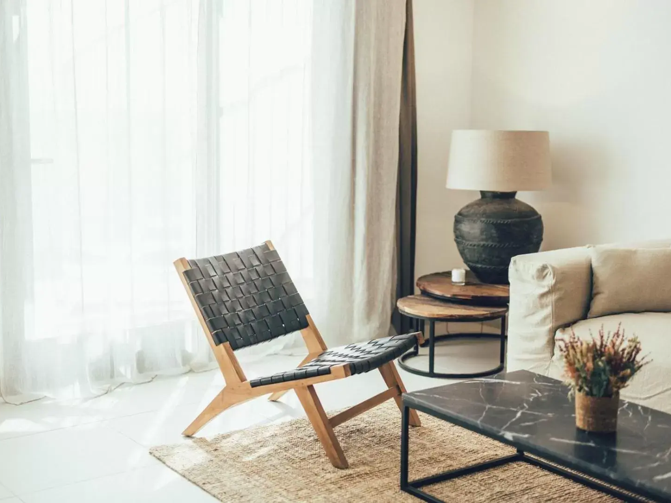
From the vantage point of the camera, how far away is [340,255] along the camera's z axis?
14.8 feet

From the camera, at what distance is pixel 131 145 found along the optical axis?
3.77 meters

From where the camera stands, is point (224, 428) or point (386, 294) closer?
point (224, 428)

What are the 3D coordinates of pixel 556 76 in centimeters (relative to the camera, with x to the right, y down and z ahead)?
(119, -95, 451)

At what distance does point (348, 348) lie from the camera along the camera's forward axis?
129 inches

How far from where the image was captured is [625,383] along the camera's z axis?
89.1 inches

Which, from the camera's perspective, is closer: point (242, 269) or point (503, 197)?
point (242, 269)

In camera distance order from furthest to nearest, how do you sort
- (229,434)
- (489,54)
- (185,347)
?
(489,54) > (185,347) > (229,434)

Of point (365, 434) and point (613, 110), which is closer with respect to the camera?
point (365, 434)

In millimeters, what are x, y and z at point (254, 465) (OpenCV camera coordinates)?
(-285, 752, 2898)

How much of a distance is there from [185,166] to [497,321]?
218cm

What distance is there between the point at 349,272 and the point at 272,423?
1378mm

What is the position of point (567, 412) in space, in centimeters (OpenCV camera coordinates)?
(70, 48, 250)

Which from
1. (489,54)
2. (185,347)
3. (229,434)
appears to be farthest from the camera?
(489,54)

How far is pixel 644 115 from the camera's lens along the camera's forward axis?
4.09 m

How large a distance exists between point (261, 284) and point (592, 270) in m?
1.37

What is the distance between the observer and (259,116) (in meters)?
4.20

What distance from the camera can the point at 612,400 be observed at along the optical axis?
2.29 metres

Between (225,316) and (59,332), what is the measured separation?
0.93 m

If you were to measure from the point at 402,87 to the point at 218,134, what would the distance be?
120 centimetres

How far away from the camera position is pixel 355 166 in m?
4.51

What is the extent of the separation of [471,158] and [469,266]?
59 centimetres

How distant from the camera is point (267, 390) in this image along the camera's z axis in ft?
9.70
